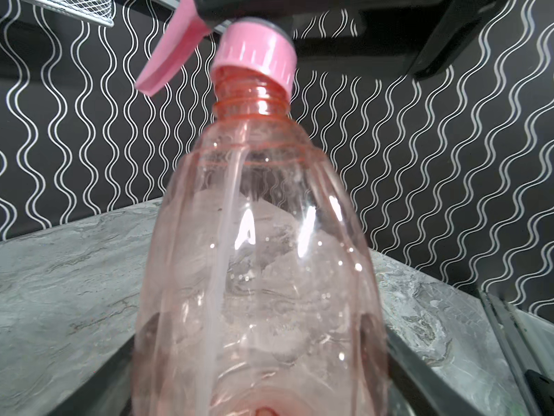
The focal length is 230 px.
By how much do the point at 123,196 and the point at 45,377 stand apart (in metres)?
0.344

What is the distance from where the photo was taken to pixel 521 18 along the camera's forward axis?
15.84 inches

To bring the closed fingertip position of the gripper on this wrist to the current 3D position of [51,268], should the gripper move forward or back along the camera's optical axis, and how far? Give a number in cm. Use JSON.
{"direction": "forward", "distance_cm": 20.9}

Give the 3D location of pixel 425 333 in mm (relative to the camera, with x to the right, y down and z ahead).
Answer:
(239, 190, 398)

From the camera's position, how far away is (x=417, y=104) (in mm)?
506

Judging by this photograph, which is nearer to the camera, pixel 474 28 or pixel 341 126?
pixel 474 28

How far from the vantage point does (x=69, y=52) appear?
33.7 centimetres

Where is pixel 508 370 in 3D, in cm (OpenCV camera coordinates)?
(34.7, 22.8, 37.7)

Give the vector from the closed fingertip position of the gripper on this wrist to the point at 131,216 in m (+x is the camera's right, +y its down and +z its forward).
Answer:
(-0.284, -0.030, 0.350)

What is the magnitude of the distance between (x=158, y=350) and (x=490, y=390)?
0.464 meters

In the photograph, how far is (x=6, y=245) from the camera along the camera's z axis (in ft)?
1.038

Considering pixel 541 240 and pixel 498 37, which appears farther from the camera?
pixel 541 240

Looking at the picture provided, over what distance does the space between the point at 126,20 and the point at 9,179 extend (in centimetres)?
30.8

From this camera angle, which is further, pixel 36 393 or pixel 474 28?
pixel 36 393

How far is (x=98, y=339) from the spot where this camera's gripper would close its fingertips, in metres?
0.261

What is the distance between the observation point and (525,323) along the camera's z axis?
0.490 meters

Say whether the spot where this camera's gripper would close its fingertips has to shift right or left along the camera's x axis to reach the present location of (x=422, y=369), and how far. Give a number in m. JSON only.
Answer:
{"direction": "right", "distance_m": 0.045}

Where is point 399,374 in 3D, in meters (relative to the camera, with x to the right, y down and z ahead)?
(0.036, 0.046, 0.073)

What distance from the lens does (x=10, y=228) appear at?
1.117 feet

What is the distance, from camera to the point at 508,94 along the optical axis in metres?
0.437

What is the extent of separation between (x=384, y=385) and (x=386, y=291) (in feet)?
1.470

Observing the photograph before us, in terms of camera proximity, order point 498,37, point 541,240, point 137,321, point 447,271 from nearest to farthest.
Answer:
point 137,321 < point 498,37 < point 541,240 < point 447,271

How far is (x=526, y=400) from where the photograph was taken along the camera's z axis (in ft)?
1.114

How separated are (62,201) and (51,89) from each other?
0.171 metres

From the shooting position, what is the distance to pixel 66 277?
302mm

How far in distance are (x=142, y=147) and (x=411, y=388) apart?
0.566m

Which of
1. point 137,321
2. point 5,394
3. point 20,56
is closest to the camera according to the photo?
point 137,321
